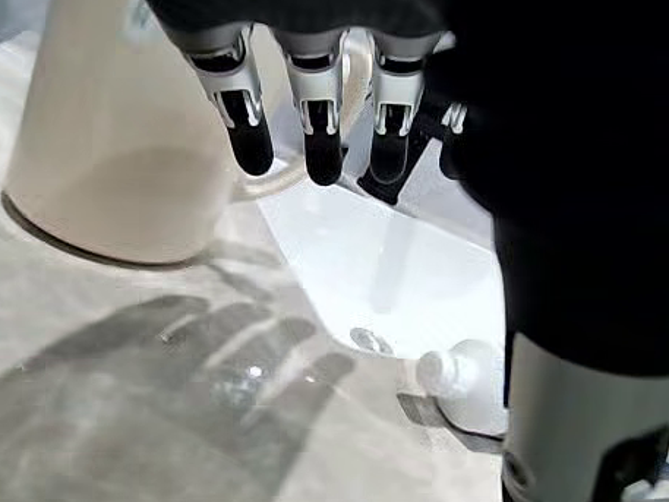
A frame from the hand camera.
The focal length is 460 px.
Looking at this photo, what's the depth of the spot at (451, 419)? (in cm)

around 19.5 cm

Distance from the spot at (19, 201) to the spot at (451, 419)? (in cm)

around 19.2 cm

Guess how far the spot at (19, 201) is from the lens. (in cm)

around 18.4 cm

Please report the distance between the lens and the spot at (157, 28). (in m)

around 0.169 m

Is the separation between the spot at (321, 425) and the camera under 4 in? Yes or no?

no

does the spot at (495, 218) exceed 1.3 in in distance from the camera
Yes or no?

yes

